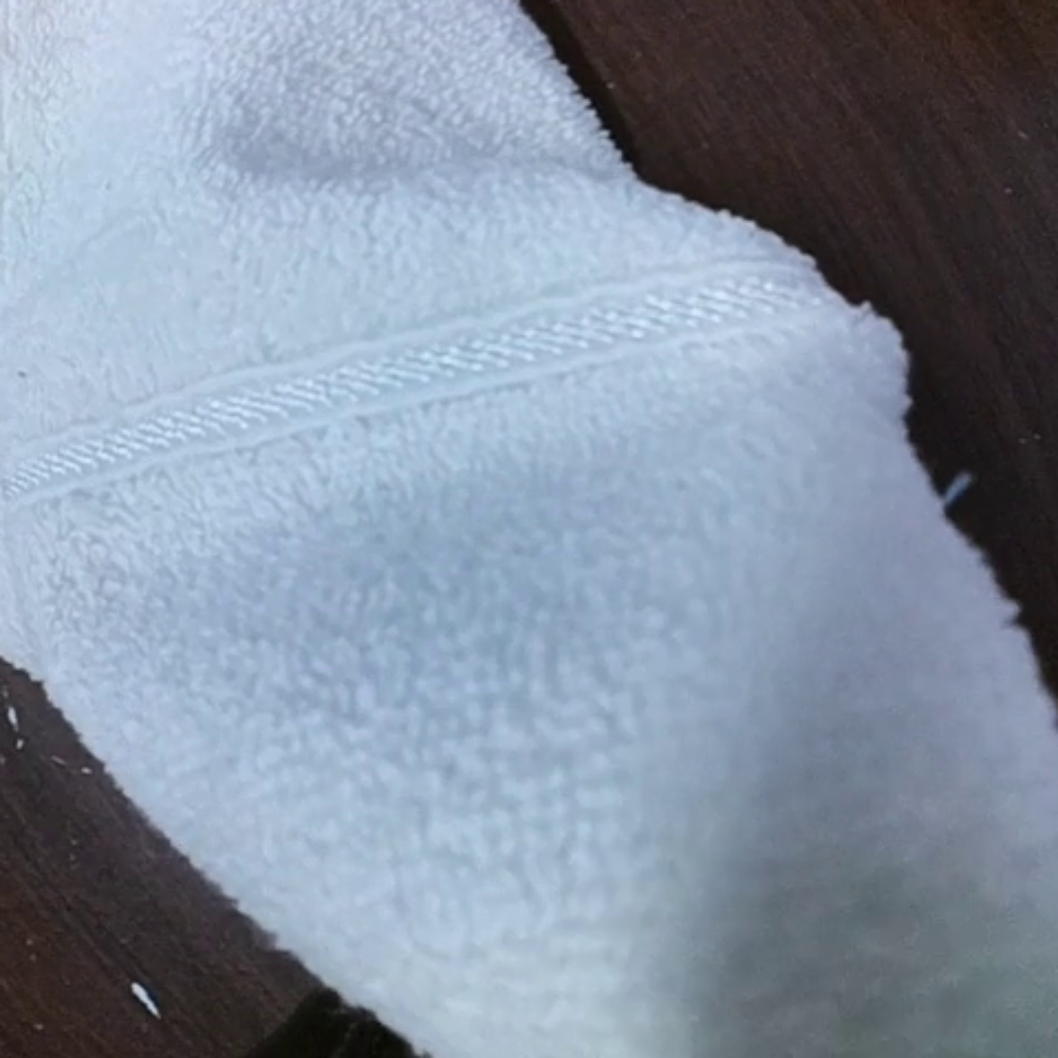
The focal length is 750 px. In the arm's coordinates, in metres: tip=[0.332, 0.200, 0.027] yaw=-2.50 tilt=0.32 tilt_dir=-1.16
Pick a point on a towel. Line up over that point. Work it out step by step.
Towel: pixel (455, 516)
Spot straight below the gripper: (599, 868)
Offset right in the image ≈ -0.016 m
Offset up in the image ≈ 0.056 m
Image right, in the arm's axes = (cos(yaw), sin(yaw)) = (cos(-2.50), sin(-2.50)) = (-0.801, -0.598)
Image up, in the arm's axes = (-sin(yaw), cos(yaw)) = (0.598, -0.801)
Move = offset right · image right + offset up · image up = -0.016 · (-0.801, -0.598) + 0.056 · (0.598, -0.801) = (0.046, -0.035) m
New position = tip + move = (0.332, 0.200) + (0.046, -0.035) = (0.378, 0.165) m
Distance to move = √(0.046² + (-0.035)²) = 0.058 m
Already lined up (within 0.02 m)? 0.058 ≥ 0.02, so no
